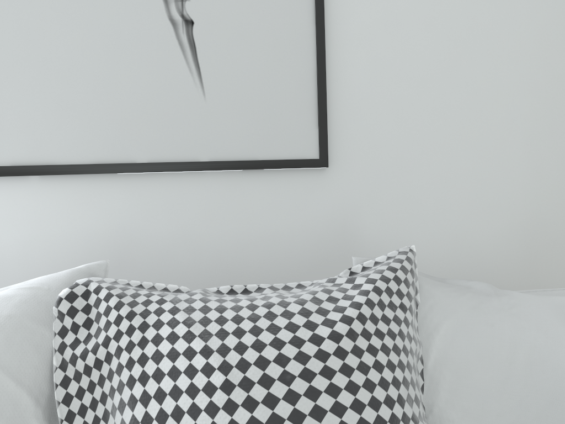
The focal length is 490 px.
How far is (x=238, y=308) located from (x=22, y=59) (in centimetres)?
67

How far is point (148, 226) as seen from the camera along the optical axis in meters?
1.02

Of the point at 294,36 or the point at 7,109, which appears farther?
the point at 294,36

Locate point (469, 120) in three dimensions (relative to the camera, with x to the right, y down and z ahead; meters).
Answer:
(0.46, -0.22, 1.19)

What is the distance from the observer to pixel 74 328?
63 centimetres

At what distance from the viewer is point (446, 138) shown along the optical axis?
1178 mm

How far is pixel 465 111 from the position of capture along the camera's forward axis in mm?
1187

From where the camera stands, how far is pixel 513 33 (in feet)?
3.96

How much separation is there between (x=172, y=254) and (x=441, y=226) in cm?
64

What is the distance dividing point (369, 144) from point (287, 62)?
10.3 inches

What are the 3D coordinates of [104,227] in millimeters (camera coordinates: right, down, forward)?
(-361, 32, 994)

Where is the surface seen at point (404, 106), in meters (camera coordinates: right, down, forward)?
(0.29, -0.25, 1.15)

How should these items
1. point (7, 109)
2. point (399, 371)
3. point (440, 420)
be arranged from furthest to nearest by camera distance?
point (7, 109) > point (440, 420) > point (399, 371)

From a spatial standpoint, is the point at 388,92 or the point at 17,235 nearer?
the point at 17,235

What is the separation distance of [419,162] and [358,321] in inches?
24.9

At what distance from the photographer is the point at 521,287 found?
1.26m

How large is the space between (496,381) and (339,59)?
2.41 feet

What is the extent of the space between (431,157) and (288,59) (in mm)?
411

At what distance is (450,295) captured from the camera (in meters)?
0.75

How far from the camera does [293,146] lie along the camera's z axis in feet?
3.52

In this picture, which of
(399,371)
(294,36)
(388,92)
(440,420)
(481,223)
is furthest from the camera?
(481,223)

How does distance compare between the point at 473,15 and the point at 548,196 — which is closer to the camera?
the point at 473,15

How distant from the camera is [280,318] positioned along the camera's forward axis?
0.63 m
